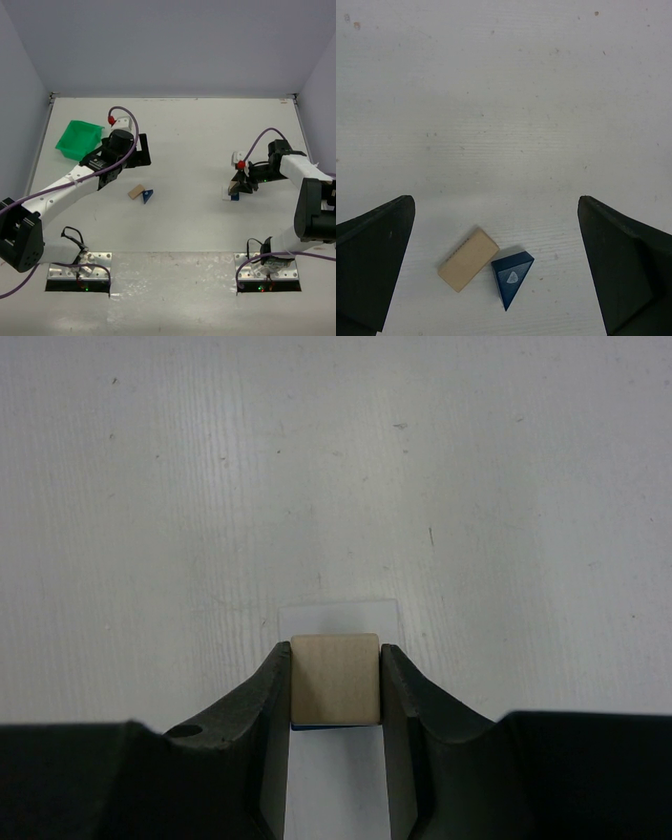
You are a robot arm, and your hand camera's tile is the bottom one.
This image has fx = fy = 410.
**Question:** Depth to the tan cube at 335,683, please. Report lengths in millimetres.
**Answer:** approx. 135 millimeters

